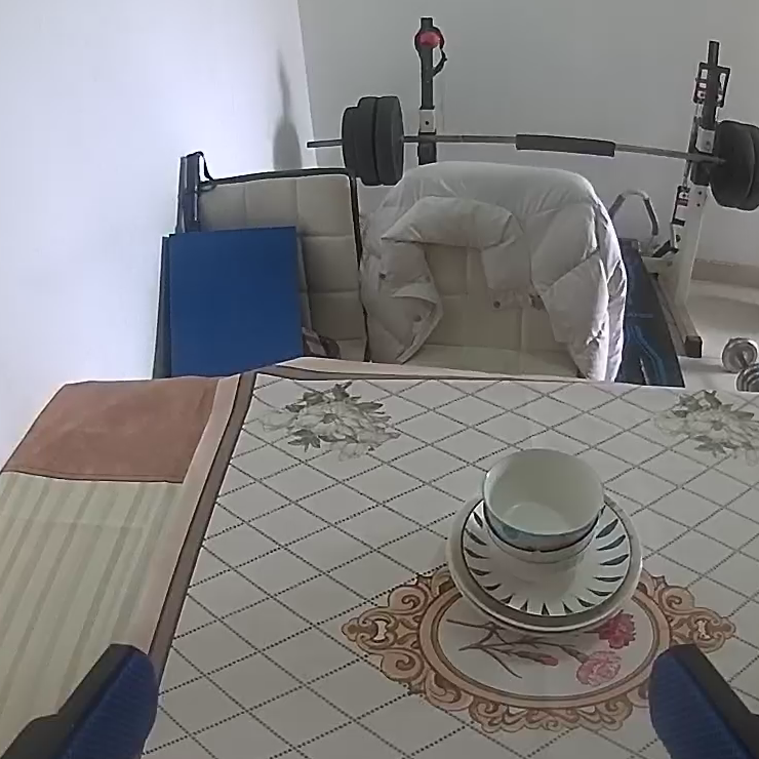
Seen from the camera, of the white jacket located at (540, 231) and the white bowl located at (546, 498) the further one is the white jacket.
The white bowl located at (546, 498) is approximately 11 cm in width.
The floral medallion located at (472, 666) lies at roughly 59 cm from the camera.
